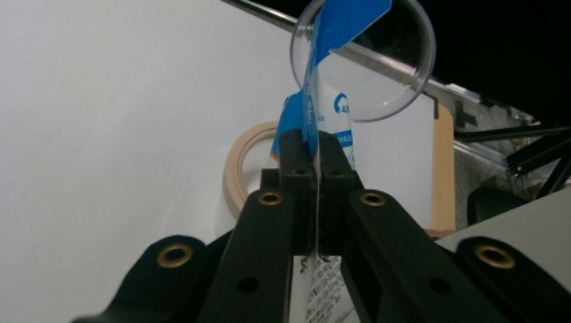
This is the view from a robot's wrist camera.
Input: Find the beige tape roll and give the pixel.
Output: (240, 162)
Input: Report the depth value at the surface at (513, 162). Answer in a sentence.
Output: The range from the camera to the surface at (513, 162) is 1342 millimeters.
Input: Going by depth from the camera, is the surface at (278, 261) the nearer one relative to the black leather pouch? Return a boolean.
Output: No black leather pouch in view, so I can't say.
